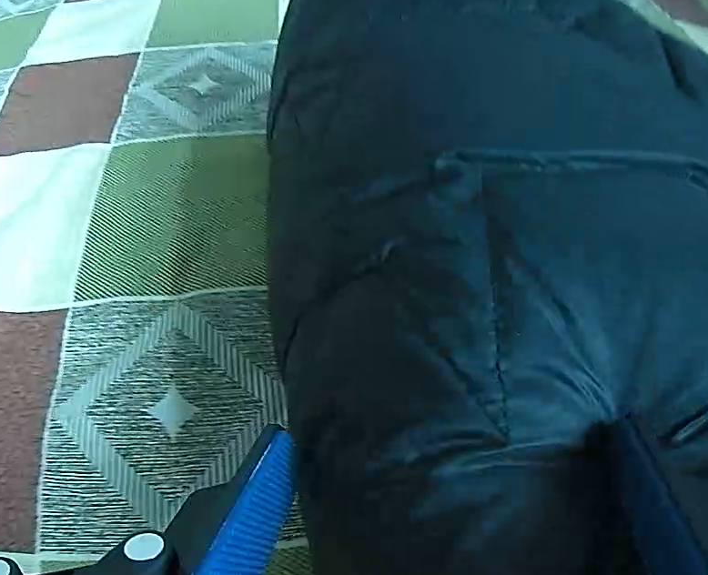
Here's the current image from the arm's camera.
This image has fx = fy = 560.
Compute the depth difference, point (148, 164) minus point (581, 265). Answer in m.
About 0.156 m further away.
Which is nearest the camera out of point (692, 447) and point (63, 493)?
That's point (692, 447).
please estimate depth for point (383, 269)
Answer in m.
About 0.128 m.
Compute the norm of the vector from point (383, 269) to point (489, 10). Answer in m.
About 0.114 m.
